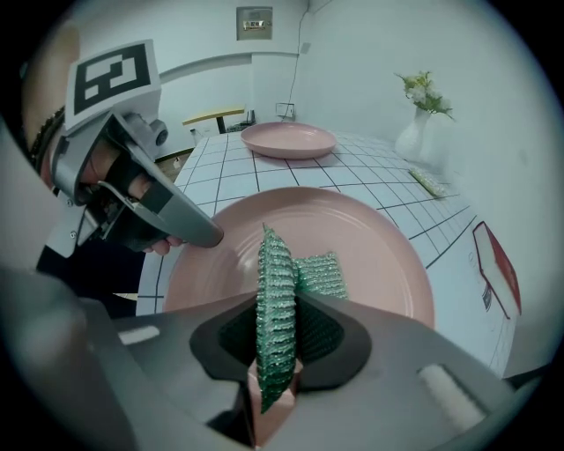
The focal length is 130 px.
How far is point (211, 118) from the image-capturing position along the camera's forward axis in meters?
0.962

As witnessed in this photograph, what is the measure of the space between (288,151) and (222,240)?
7.97 inches

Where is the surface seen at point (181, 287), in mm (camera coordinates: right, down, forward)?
(-85, 52, 92)

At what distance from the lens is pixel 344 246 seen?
0.144 meters

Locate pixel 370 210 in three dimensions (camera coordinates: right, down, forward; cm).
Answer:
(10.9, -1.9, 14.5)

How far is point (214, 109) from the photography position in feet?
3.652

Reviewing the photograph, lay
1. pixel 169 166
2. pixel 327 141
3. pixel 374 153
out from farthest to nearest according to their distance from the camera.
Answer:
pixel 169 166
pixel 374 153
pixel 327 141

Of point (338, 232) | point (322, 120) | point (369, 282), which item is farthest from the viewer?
point (322, 120)

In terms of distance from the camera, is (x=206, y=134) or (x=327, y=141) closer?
(x=327, y=141)

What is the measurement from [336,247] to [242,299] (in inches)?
4.34

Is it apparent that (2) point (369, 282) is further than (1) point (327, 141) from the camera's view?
No

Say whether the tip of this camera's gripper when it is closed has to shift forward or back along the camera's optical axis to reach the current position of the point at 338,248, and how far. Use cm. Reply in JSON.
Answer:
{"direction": "forward", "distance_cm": 3.6}

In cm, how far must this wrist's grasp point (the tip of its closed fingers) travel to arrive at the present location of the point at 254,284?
2.4

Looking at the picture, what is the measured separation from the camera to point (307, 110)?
1.483 m

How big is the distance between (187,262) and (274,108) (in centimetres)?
243.3

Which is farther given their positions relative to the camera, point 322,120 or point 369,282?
point 322,120

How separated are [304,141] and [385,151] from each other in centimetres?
31.7

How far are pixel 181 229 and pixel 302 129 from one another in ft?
1.435

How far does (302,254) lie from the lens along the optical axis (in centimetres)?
13.9

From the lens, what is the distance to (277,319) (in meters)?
0.062

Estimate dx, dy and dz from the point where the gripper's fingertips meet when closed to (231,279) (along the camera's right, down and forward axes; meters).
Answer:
(-0.042, -0.001, 0.014)

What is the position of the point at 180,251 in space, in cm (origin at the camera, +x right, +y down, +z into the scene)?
(-12.6, 3.1, 14.1)

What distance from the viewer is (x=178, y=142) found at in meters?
1.730

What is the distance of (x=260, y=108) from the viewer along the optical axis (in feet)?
5.374

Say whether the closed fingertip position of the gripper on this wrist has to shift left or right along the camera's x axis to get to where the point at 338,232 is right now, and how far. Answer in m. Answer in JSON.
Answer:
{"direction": "right", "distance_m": 0.076}

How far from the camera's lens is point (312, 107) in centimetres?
136.1

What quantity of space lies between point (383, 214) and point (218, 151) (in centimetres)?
39.1
